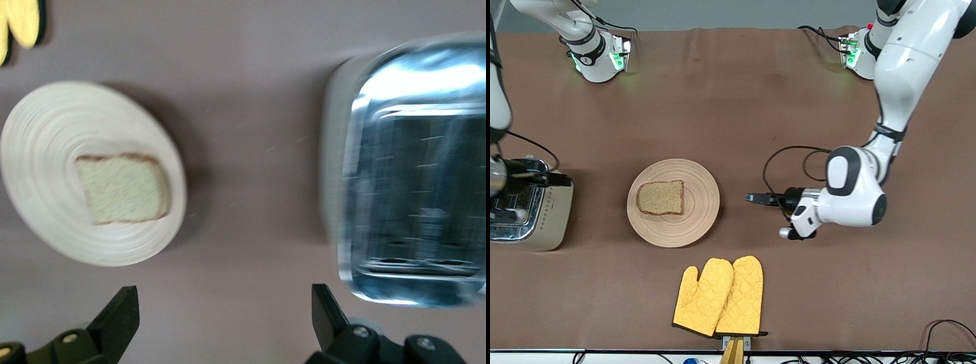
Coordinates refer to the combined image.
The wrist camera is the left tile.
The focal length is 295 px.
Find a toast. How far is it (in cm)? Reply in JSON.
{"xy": [125, 190], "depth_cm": 47.7}
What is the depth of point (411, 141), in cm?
24.5
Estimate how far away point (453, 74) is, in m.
0.21
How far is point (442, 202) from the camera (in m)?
0.26
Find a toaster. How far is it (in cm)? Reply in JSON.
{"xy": [413, 174], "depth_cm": 25.9}
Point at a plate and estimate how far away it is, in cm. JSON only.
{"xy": [45, 213], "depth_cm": 51.3}
